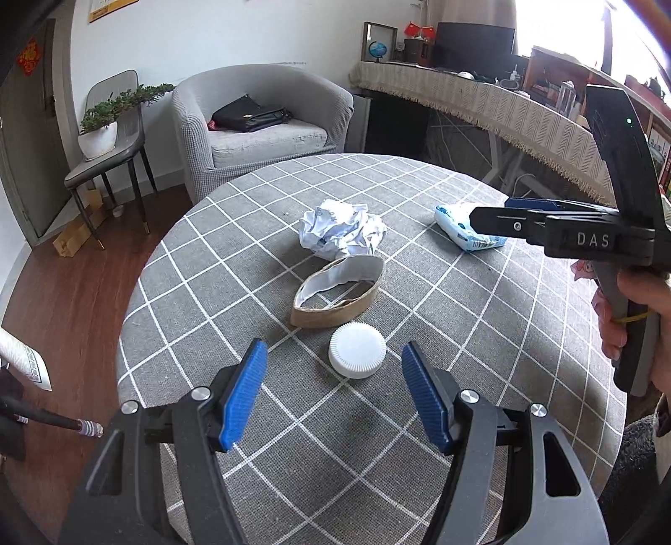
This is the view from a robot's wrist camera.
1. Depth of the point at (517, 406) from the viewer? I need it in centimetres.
Maybe 11.5cm.
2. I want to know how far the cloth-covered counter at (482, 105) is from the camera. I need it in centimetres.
Depth: 66.3cm.
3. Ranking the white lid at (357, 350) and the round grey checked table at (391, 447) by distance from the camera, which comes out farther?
It's the white lid.
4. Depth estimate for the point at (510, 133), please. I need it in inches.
24.1in or so.
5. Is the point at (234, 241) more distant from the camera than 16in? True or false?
False.
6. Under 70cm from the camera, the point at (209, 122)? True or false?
False.
